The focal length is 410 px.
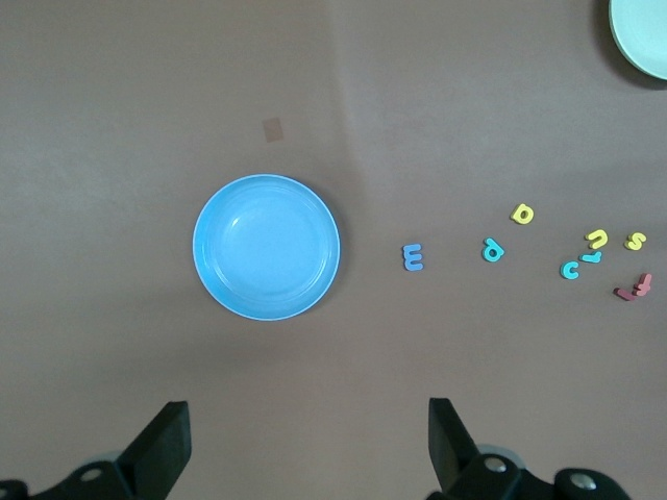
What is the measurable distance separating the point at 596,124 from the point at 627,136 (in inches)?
1.85

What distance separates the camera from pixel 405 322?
0.580 meters

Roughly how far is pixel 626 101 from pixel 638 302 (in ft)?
0.923

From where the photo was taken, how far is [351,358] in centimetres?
58.7

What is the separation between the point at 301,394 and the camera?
1.949 ft

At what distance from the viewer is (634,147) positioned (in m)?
0.547

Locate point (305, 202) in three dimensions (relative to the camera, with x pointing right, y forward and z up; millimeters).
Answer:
(-42, 548, 70)

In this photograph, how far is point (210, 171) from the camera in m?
0.550

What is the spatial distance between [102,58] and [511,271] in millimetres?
626

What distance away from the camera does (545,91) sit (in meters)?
0.537

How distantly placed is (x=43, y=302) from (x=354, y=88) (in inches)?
21.00

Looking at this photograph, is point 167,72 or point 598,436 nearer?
point 167,72

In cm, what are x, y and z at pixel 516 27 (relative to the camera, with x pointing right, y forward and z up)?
(23.6, 52.6, 29.8)

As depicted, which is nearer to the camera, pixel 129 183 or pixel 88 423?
pixel 129 183

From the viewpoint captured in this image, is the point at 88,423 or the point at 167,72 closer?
the point at 167,72

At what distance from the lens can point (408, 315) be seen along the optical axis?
1.897ft

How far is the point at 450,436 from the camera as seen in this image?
0.120m

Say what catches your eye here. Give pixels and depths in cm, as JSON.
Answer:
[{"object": "blue plate", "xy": [268, 246], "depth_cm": 56.1}]
